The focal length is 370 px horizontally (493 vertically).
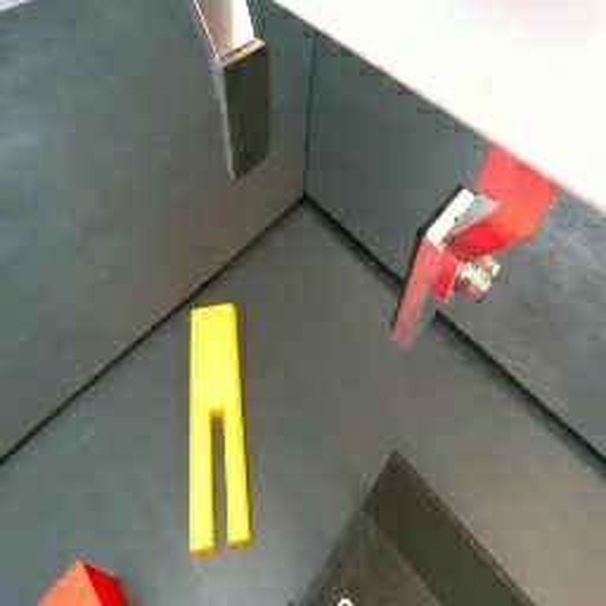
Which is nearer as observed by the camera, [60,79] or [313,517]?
[313,517]

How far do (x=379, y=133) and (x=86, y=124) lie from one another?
263mm

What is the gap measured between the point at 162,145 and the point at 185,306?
0.111 meters

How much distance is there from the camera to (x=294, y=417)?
30.0cm

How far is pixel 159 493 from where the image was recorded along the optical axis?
272mm

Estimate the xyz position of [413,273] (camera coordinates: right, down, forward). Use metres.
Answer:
(0.038, -0.008, 0.119)

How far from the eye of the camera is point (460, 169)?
328 millimetres

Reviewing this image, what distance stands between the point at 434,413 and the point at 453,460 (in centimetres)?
3.1

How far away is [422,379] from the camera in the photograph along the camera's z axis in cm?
31.5

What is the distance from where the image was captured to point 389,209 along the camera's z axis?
361mm

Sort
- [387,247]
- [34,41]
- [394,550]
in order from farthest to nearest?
1. [387,247]
2. [34,41]
3. [394,550]

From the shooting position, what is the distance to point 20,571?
0.817ft

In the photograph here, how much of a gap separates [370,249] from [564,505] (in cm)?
21.9

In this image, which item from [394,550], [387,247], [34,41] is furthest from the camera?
[387,247]

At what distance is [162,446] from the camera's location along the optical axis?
289 mm

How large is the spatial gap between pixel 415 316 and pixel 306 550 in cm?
18.2

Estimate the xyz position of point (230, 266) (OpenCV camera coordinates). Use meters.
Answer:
(-0.065, -0.029, 0.372)

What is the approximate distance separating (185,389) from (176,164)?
152mm

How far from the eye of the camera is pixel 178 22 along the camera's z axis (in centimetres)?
32.9

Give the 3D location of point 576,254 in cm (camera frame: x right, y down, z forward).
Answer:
(21.7, -3.0, 28.4)

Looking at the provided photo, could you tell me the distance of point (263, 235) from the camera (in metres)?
0.391

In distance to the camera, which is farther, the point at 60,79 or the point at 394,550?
the point at 60,79

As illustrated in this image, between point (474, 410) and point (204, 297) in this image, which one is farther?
point (204, 297)
